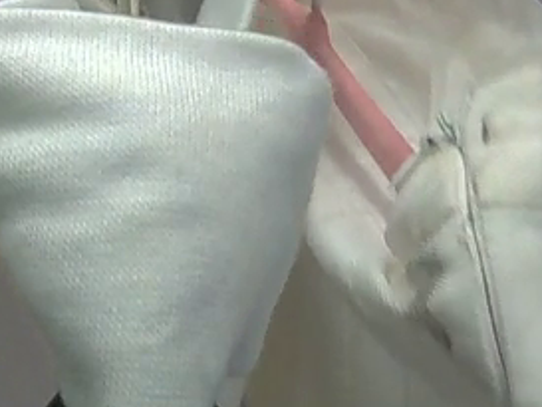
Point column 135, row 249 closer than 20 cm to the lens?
yes
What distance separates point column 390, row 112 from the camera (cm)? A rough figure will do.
29 cm
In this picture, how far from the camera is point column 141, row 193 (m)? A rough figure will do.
0.09 m
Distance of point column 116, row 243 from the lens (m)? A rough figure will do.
0.09 m
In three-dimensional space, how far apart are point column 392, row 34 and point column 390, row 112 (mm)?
31 mm
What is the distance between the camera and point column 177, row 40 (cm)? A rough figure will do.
10 cm
